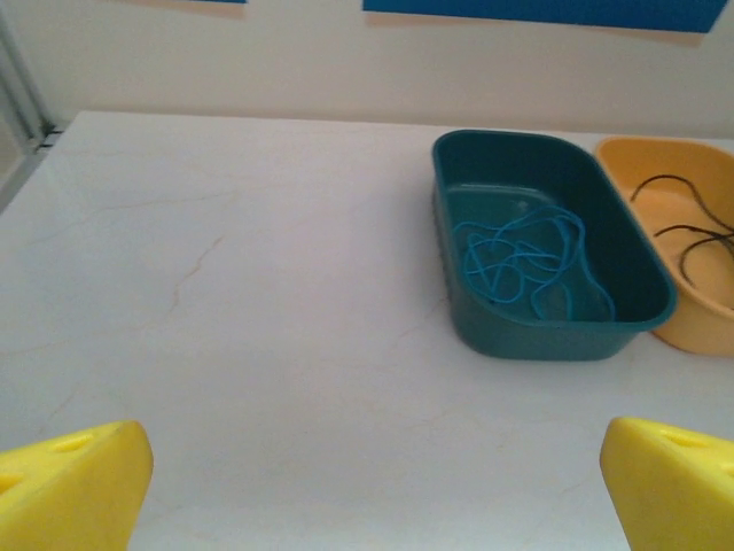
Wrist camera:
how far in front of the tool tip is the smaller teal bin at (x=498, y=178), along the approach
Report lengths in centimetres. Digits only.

41.4

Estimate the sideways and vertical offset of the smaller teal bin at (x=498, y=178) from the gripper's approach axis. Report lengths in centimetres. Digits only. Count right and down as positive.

[13.6, 4.5]

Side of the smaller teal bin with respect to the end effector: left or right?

right

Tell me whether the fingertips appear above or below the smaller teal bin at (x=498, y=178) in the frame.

below

